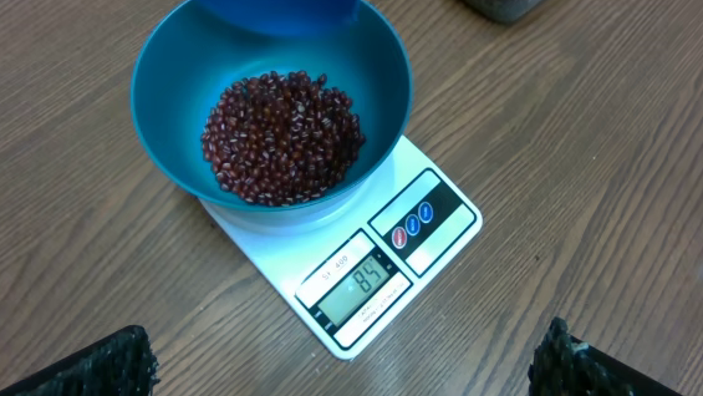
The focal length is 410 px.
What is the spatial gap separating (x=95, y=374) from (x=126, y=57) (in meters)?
0.367

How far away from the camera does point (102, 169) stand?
326 millimetres

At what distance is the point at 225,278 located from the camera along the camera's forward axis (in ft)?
0.979

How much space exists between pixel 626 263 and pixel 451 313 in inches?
5.88

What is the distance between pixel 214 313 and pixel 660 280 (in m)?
0.342

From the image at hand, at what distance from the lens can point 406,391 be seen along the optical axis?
0.904 ft

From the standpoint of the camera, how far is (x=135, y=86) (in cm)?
23.6

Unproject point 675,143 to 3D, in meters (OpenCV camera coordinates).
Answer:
(0.288, -0.048, 0.358)

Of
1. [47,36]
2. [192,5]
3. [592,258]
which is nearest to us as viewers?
[192,5]

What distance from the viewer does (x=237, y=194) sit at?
0.276 metres

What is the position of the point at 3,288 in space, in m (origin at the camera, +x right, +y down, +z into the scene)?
(-0.253, 0.066, 0.289)

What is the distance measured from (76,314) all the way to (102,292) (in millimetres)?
22

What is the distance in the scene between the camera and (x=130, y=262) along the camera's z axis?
0.300 m

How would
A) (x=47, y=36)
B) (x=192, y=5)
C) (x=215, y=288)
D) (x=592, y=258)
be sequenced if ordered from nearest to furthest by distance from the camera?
(x=192, y=5)
(x=215, y=288)
(x=592, y=258)
(x=47, y=36)

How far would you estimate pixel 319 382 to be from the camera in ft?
0.902

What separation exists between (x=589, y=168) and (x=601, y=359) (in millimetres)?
315

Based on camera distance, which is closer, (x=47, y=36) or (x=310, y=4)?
(x=310, y=4)

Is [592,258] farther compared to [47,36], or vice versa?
[47,36]

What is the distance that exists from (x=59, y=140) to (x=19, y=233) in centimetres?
8.1

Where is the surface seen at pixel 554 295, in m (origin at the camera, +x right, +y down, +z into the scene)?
(0.154, 0.074, 0.304)

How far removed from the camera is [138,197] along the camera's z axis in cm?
31.9

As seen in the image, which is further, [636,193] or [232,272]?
[636,193]

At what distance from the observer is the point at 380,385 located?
0.905 feet
